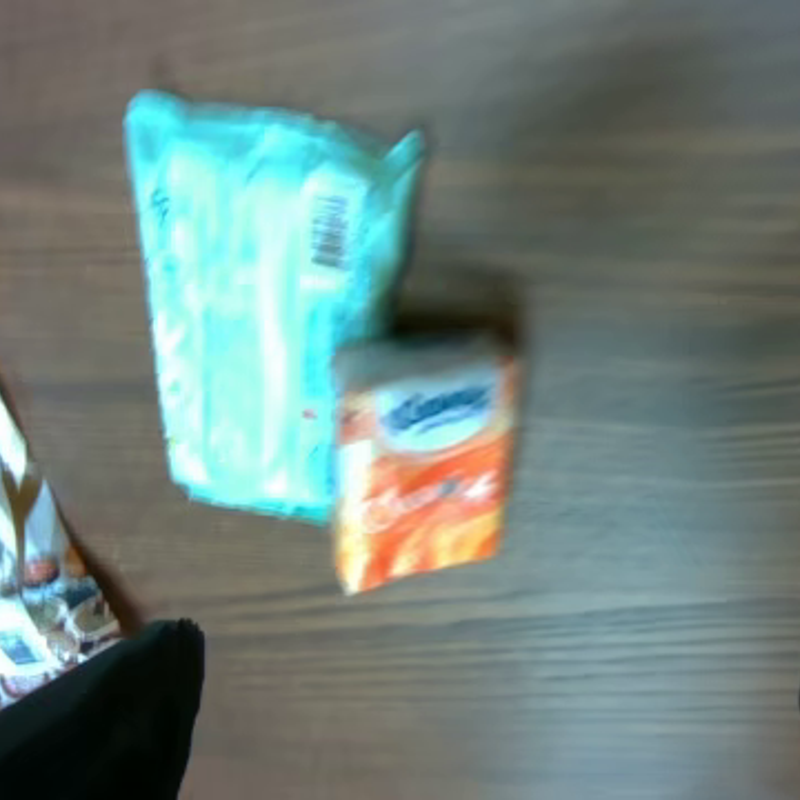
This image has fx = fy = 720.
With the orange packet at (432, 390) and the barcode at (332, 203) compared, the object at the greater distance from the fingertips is the barcode.
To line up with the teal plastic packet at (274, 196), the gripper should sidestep left.
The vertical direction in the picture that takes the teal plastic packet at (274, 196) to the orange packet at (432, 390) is down.
